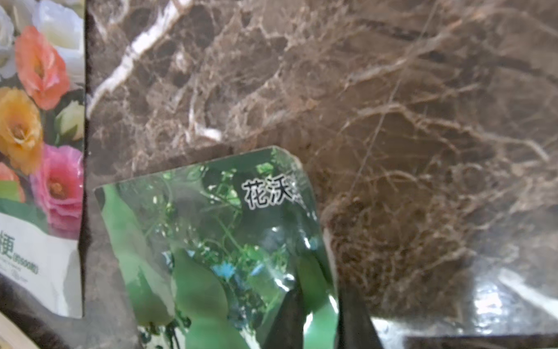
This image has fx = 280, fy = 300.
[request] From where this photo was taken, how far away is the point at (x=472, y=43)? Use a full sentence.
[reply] The camera is separated from the point at (x=472, y=43) by 2.5 inches.
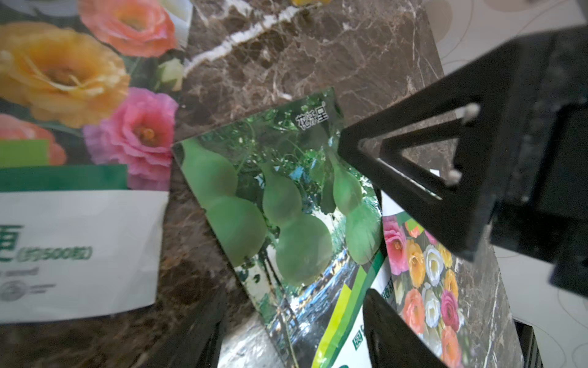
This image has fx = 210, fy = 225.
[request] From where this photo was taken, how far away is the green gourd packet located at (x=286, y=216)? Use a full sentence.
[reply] The camera is separated from the green gourd packet located at (x=286, y=216) by 4.7 inches.
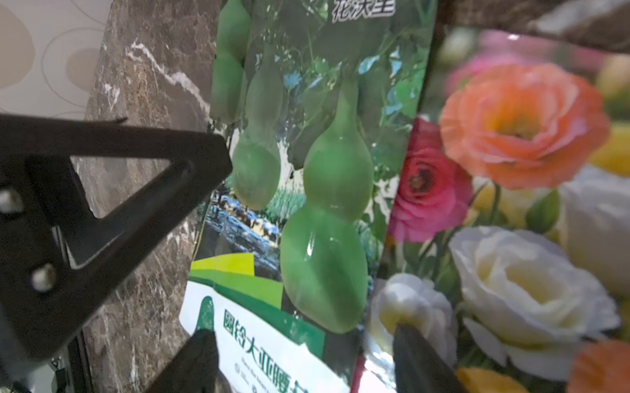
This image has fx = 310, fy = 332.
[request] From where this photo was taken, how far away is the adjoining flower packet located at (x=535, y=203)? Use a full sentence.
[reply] The camera is separated from the adjoining flower packet located at (x=535, y=203) by 3.2 inches.
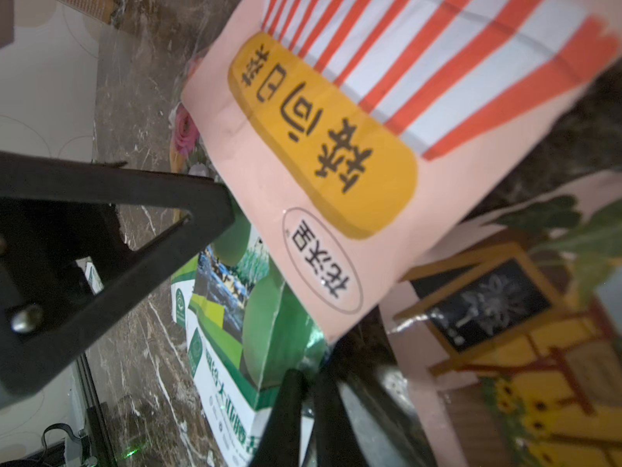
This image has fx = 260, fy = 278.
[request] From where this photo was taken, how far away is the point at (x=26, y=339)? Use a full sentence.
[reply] The camera is separated from the point at (x=26, y=339) by 2.8 inches.
